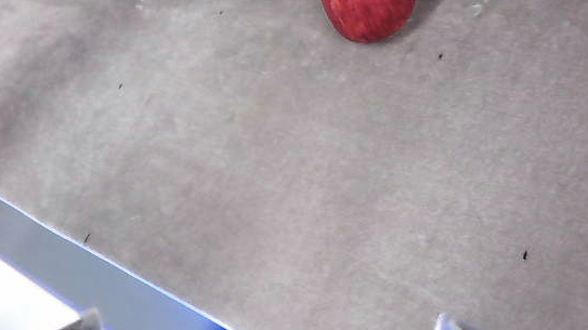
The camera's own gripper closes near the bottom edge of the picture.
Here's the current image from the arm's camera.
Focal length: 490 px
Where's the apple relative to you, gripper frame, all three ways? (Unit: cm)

6.8cm to the right, 9.9cm up and 27.3cm forward

